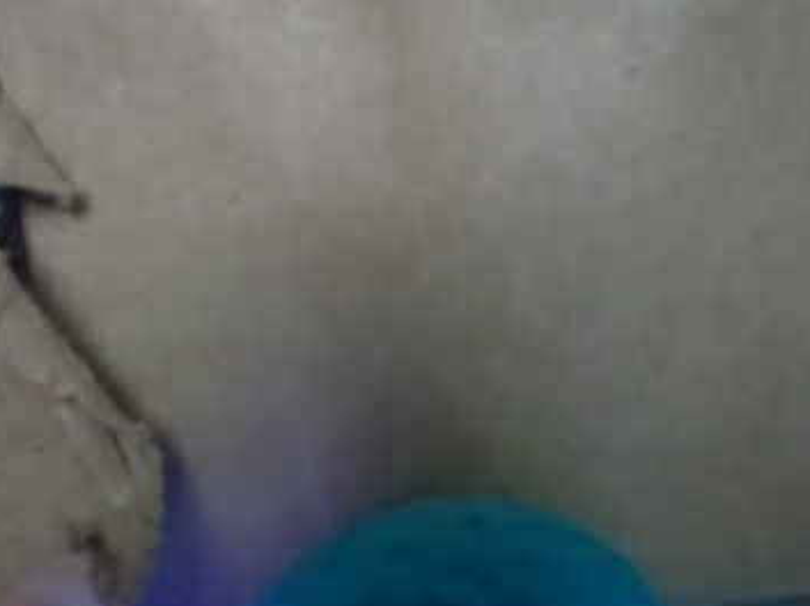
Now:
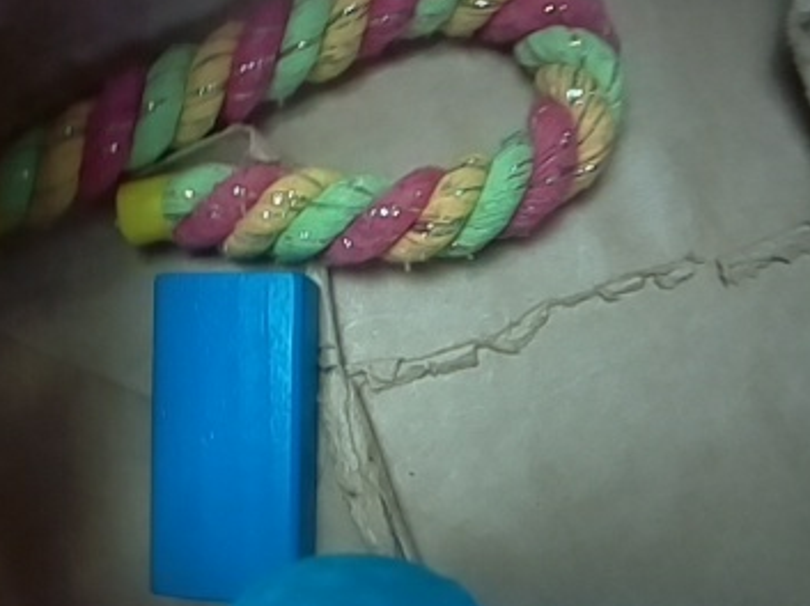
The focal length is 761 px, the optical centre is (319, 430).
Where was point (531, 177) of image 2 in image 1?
out of view
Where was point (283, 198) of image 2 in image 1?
out of view
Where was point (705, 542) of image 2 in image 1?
[737, 142]
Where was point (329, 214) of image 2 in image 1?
out of view
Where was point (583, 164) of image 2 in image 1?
out of view
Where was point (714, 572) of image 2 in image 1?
[739, 225]
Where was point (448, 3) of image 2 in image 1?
out of view
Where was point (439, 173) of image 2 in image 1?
out of view
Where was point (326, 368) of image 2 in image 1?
out of view
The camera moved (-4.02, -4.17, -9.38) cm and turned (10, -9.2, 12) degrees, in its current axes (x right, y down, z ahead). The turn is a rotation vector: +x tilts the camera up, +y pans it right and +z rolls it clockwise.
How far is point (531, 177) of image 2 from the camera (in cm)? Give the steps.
Same point in image 1: out of view, so can't triangulate
Depth by eye ~ 13.8 cm
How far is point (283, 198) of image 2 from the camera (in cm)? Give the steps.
Same point in image 1: out of view, so can't triangulate
Depth by eye ~ 14.2 cm
